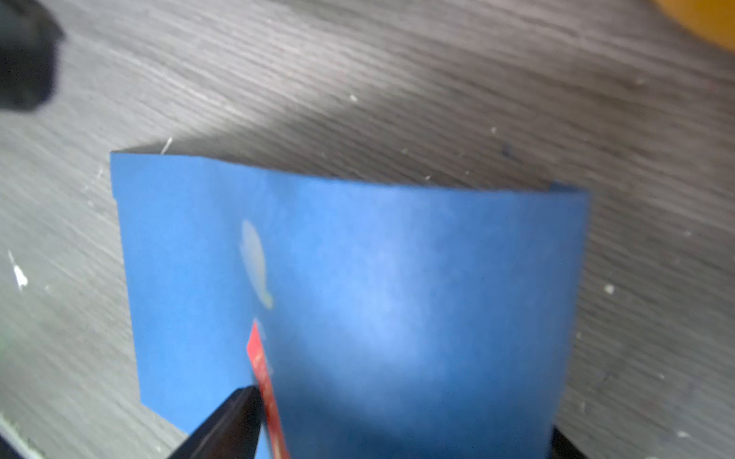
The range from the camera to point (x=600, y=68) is 7.0 centimetres.
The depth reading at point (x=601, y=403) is 8.4 centimetres.
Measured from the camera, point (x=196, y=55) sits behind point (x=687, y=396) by 3.7 centimetres.
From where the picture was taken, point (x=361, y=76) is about 9.2 centimetres away.
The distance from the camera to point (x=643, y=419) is 8.0 centimetres.
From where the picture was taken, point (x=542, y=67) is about 7.5 centimetres away.
